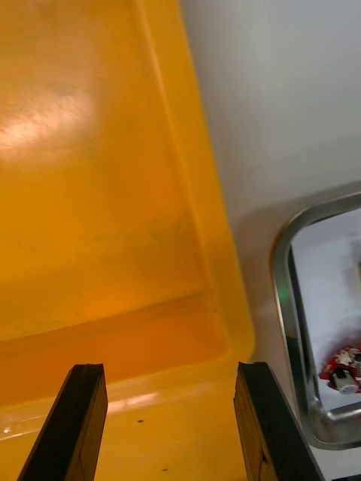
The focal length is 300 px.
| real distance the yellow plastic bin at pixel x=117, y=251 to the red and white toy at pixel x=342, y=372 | 22.9 cm |
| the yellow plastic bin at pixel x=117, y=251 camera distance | 22.4 cm |
